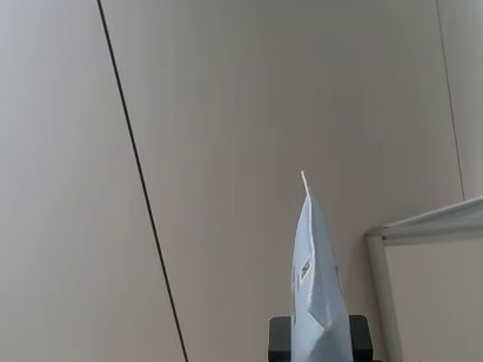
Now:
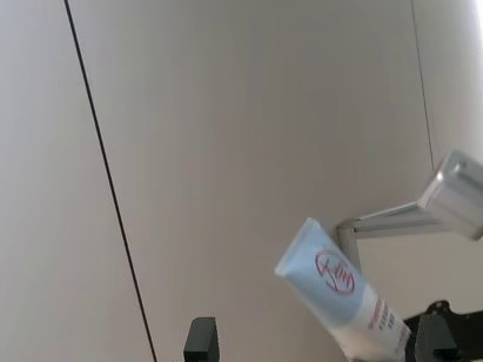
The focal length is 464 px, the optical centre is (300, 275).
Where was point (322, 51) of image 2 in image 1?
[349, 59]
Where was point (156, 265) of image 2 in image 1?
[189, 275]
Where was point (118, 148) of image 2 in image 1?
[152, 162]
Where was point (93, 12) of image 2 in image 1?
[128, 30]
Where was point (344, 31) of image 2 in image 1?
[371, 38]
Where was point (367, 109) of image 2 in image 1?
[394, 116]
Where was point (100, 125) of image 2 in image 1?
[135, 140]
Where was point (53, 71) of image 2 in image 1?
[91, 89]
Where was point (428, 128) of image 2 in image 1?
[455, 132]
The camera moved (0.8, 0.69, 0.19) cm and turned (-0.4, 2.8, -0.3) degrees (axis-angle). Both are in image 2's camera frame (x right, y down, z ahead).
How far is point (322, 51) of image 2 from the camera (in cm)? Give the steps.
Same point in image 1: (349, 59)
Lens distortion: small
Corrected for the turn = (349, 59) rotated by (0.4, -2.8, 0.3) degrees = (327, 56)
Parallax in x = 327 - 322 = 5 px, too small to triangulate
Depth ≈ 68.4 cm
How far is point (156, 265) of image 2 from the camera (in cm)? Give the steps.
Same point in image 1: (189, 275)
Lens distortion: small
Corrected for the turn = (189, 275) rotated by (0.4, -2.8, 0.3) degrees = (165, 271)
Parallax in x = 165 - 156 = 9 px, too small to triangulate
Depth ≈ 46.8 cm
